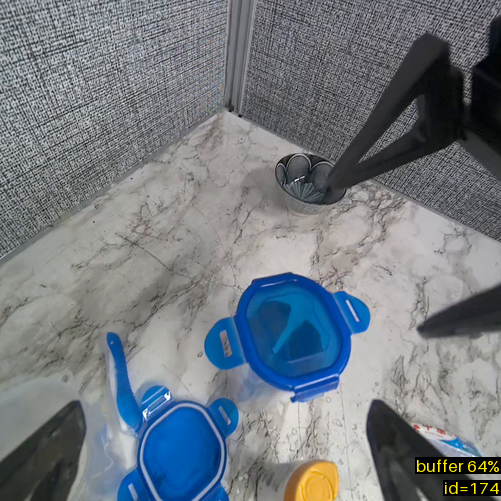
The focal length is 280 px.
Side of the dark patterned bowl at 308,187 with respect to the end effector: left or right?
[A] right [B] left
A
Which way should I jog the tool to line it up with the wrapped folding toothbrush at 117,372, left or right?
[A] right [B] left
B
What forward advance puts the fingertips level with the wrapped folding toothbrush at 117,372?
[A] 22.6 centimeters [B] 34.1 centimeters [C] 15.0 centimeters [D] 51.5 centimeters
C
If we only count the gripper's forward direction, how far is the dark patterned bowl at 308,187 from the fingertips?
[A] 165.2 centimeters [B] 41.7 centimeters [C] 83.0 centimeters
B
